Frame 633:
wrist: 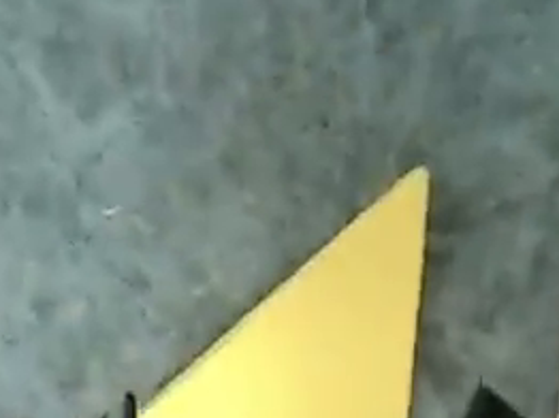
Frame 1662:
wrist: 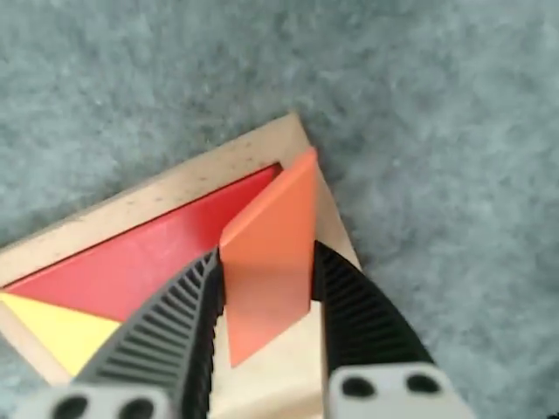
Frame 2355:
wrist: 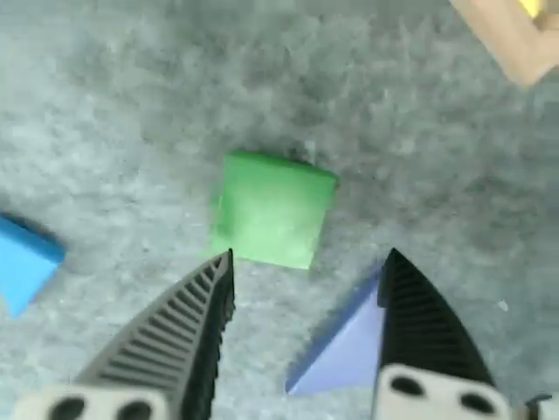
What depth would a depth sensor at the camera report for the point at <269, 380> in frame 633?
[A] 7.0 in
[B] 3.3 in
[A] 7.0 in
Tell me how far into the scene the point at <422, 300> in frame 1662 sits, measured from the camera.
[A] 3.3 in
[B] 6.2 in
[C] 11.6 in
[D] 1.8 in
[B] 6.2 in
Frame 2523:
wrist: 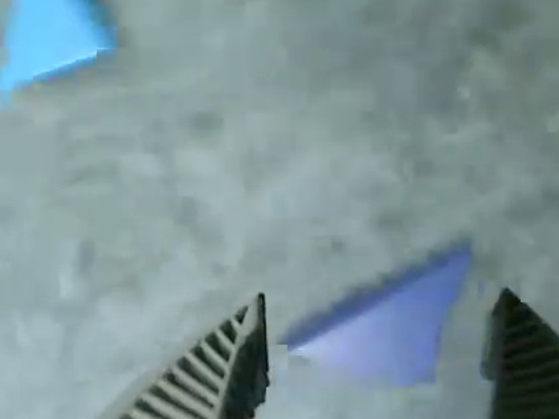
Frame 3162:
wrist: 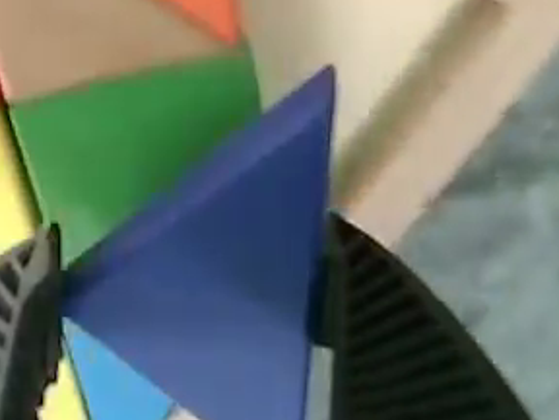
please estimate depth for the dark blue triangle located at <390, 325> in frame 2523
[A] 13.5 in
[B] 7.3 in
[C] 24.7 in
[B] 7.3 in
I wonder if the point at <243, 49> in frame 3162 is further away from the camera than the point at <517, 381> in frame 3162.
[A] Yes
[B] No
[B] No
